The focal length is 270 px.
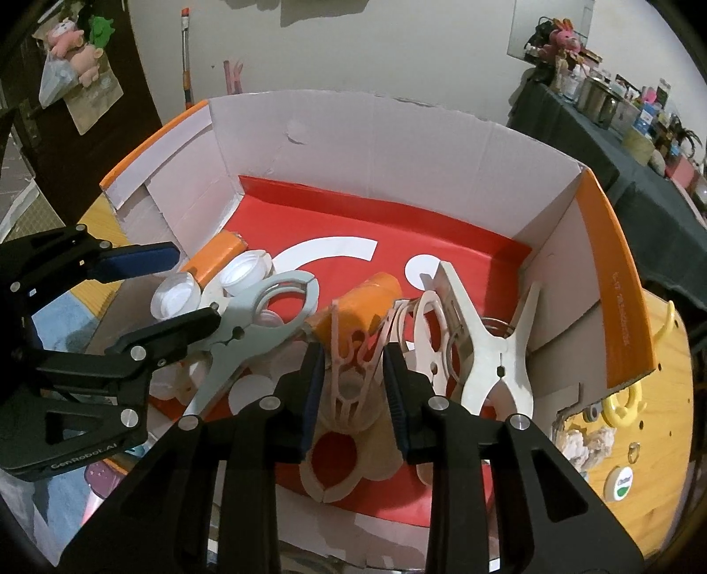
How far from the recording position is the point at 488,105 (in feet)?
2.530

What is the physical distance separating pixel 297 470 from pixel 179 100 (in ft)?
5.374

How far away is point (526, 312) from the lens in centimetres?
14.1

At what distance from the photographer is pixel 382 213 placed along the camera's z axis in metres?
0.208

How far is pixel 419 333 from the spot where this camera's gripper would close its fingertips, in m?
0.036

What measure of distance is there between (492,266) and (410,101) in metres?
0.136

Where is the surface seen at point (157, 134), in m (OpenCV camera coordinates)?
(-0.131, -0.100, 0.130)

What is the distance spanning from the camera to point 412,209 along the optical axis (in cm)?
19.5

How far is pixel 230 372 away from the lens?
0.125 meters

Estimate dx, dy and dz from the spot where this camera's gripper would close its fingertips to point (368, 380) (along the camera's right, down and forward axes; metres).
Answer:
(0.007, 0.010, -0.007)

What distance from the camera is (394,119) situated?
0.145m

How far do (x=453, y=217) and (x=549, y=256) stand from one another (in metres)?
0.077

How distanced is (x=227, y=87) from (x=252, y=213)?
1.191 metres

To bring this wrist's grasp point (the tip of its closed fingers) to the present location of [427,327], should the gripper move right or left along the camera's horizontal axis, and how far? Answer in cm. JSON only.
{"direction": "right", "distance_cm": 4.0}

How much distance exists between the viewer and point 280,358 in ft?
0.480

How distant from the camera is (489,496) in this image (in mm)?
104

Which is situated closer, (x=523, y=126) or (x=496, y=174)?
(x=496, y=174)

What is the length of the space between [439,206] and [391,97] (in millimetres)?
85

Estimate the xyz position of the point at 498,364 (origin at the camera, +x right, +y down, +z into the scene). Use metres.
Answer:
(0.076, 0.043, 0.122)

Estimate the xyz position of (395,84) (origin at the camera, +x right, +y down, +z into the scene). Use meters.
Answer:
(0.165, -0.742, 0.819)

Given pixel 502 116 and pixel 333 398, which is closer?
pixel 333 398

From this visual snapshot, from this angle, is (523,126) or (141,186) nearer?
(141,186)

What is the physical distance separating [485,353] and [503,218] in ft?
0.327

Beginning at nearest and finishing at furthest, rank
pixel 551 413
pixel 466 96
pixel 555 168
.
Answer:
pixel 551 413 → pixel 555 168 → pixel 466 96

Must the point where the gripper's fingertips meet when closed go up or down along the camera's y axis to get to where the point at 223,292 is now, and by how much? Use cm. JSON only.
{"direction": "up", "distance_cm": 2.9}

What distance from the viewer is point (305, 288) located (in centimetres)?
15.3

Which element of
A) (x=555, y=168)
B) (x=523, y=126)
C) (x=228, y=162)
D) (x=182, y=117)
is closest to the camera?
(x=555, y=168)
